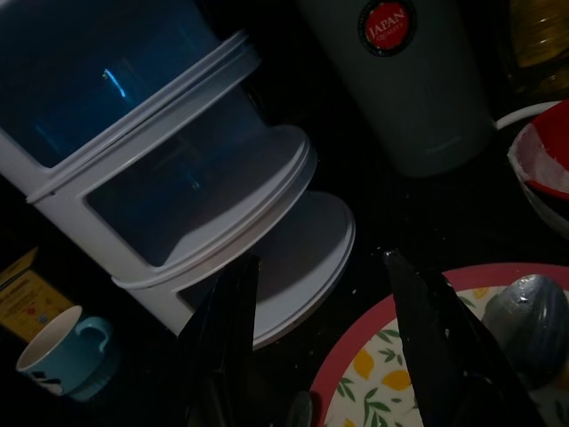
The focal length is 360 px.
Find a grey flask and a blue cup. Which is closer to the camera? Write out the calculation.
Grey flask: at (418, 90), depth ≈ 33.1 cm
Blue cup: at (63, 356), depth ≈ 38.1 cm
Compare the depths: 33.1 < 38.1
Closer: grey flask
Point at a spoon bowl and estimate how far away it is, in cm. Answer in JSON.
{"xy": [524, 317], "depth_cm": 18.8}
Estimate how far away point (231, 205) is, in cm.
30.6
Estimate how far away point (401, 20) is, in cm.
29.8
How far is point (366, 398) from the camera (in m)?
0.222
